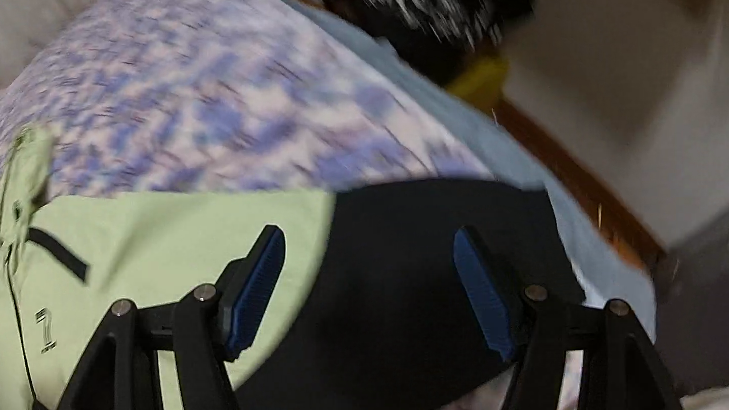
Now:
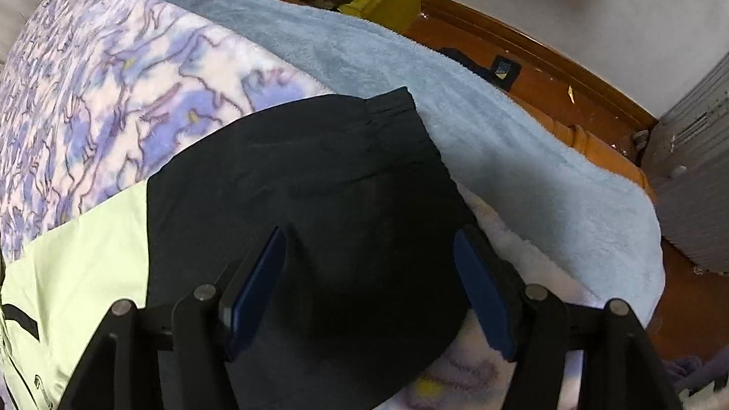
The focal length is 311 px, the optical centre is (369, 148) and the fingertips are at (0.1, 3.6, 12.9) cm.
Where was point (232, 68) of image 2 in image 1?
[420, 132]
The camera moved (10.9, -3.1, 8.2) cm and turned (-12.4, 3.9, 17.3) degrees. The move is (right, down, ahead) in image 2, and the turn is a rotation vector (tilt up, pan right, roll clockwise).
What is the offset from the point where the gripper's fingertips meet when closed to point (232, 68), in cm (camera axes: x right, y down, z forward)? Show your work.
Match in image 1: (420, 132)
Lens distortion: too large to triangulate
Depth: about 20.1 cm
Right of the camera: about -9.8 cm
Down from the camera: about -5.7 cm
From the fingertips = (right, down, depth) - fingertips = (-9.8, -5.7, 20.1) - (0.1, 3.6, 12.9) = (-9.9, -9.3, 7.2) cm
Would the fingertips close on that exact spot? no
